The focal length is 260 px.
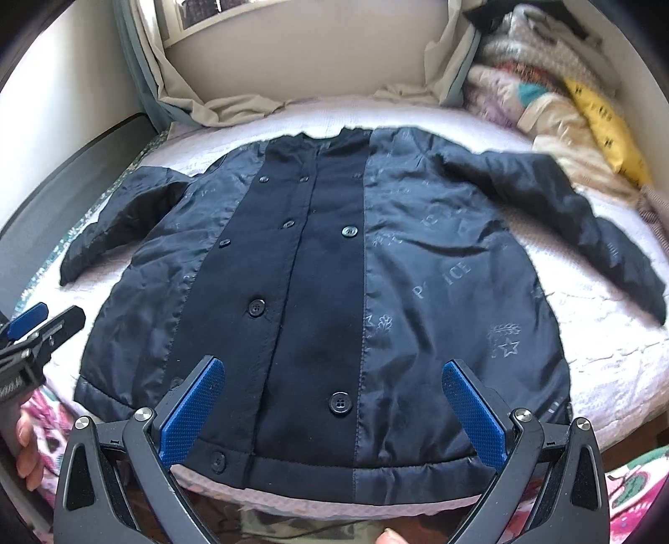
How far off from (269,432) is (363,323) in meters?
0.099

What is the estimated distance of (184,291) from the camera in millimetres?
231

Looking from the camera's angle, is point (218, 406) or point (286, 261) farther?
point (286, 261)

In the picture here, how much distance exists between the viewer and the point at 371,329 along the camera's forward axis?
0.178 meters

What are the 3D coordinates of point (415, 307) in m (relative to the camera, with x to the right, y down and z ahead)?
(0.061, 0.015, 0.181)

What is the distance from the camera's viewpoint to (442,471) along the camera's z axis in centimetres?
11.2

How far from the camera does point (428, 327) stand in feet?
0.554

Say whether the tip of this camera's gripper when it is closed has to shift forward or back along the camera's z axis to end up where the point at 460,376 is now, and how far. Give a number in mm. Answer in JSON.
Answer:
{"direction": "back", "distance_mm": 37}

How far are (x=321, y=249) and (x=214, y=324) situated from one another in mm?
120

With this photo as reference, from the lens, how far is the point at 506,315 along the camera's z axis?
0.155 m

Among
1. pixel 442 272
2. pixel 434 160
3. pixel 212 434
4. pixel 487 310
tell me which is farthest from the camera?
pixel 434 160

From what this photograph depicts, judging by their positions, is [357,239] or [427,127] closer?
[357,239]

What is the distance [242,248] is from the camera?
265 millimetres

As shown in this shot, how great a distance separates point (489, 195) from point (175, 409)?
0.342 metres

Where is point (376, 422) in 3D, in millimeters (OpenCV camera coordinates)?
(28, 82, 141)

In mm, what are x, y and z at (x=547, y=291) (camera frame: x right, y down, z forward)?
(213, 4, 188)

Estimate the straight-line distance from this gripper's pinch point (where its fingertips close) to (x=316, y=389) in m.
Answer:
0.042

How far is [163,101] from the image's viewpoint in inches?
26.39

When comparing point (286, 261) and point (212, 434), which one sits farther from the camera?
point (286, 261)

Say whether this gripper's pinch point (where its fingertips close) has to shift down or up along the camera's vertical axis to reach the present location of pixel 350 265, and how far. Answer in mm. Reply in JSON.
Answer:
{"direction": "up", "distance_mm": 55}

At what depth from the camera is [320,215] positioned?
0.290 metres

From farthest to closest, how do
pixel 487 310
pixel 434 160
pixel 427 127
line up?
pixel 427 127 > pixel 434 160 > pixel 487 310

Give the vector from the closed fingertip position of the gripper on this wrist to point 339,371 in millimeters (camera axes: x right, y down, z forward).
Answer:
(4, 19, 33)

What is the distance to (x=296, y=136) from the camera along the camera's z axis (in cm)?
47.7

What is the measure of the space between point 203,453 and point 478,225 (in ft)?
0.996

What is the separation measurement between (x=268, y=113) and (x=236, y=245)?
2.576 ft

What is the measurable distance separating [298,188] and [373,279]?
21.7 cm
